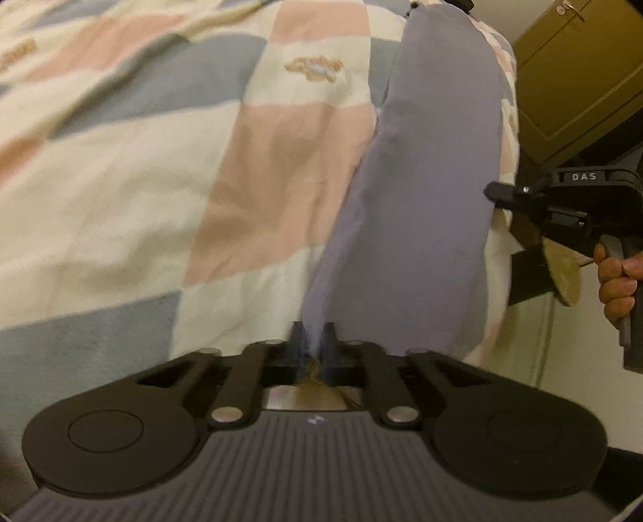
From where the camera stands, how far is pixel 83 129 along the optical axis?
13.3 centimetres

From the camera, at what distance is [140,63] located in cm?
17.3

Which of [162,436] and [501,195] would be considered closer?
[162,436]

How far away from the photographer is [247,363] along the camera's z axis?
8.5 centimetres

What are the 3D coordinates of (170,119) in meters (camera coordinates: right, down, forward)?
(-0.096, -0.092, 0.164)

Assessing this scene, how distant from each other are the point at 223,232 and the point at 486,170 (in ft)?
0.85

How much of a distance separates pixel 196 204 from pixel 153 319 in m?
0.07

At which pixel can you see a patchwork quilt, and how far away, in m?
(201,140), 0.167 m

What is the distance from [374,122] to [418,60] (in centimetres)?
16.7

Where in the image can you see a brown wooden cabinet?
[578, 76]

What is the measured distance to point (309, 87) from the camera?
0.23 metres

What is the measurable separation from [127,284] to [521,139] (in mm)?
2276

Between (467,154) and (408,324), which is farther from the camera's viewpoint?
(467,154)

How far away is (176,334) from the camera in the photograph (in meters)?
0.13

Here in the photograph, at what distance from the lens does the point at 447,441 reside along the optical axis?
0.05 metres

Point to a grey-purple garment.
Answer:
(426, 193)

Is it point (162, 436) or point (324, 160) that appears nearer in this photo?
point (162, 436)

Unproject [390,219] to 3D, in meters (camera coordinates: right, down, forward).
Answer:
(0.051, -0.028, 0.207)

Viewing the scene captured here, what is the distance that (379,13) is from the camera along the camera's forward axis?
1.134 feet

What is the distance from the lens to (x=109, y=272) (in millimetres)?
118
